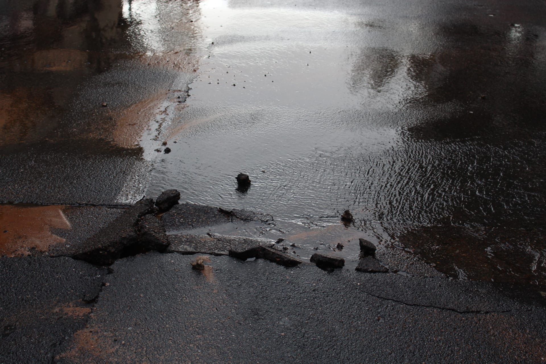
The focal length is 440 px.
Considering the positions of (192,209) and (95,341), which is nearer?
(95,341)

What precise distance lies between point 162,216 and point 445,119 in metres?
4.27

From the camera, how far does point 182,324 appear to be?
324 cm

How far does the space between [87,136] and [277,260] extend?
3263mm

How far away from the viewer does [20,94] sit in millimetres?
6527

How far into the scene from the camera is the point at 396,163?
210 inches

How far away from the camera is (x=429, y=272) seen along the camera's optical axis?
3.81 m

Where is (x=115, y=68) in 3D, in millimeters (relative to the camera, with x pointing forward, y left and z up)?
(7477, 2688, 1924)

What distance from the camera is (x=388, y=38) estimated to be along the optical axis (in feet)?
30.2

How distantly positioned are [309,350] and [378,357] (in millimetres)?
482

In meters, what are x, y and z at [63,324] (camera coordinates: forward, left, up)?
(3.18, 1.51, -1.03)

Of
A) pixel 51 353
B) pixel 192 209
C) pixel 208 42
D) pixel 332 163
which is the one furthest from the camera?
pixel 208 42

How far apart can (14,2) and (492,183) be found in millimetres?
11346

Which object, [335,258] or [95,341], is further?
[335,258]

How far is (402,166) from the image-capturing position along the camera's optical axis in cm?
529

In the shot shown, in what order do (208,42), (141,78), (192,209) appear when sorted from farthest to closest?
(208,42), (141,78), (192,209)

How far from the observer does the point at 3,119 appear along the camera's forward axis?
5.90 m

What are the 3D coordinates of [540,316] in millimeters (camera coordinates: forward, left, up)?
(3416, -2077, -1043)

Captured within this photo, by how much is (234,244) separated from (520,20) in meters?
10.1

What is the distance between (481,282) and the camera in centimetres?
373

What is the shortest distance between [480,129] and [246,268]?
4.13 meters

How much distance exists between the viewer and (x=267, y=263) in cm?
385

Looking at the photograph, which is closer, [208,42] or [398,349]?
[398,349]
